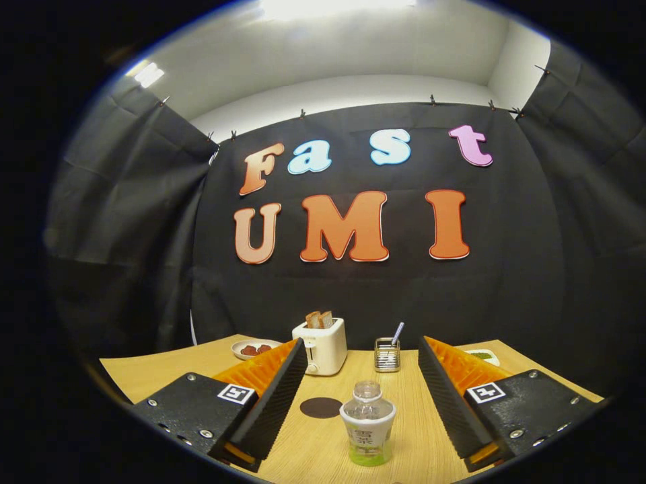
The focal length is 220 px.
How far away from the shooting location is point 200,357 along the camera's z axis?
532 millimetres

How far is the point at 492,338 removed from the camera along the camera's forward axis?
539 mm

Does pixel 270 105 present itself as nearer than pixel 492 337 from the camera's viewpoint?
No

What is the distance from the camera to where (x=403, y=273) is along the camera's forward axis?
2.328 ft

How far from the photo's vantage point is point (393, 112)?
0.92 m

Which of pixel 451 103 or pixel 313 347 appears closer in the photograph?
pixel 313 347

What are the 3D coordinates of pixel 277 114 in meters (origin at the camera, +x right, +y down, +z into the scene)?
(-0.403, -1.115, 1.410)

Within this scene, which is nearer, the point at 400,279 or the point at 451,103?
the point at 400,279

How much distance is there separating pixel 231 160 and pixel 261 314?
3.477 feet

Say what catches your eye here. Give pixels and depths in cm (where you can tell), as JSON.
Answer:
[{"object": "straw", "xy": [398, 333], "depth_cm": 55.6}, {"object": "small plate", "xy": [251, 349], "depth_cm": 64.0}, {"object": "wooden table", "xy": [150, 376]}, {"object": "white toaster", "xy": [321, 346], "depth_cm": 50.3}]

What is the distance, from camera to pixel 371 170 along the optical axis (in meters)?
0.85

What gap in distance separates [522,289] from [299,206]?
966mm

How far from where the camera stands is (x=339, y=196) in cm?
86.6

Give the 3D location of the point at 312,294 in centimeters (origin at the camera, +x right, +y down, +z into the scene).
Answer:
(-4.4, 22.5, 81.7)

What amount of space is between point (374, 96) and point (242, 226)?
1334 millimetres

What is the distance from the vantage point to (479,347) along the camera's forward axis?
516mm

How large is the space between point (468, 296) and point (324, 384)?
1.842ft

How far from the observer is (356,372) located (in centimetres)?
47.5
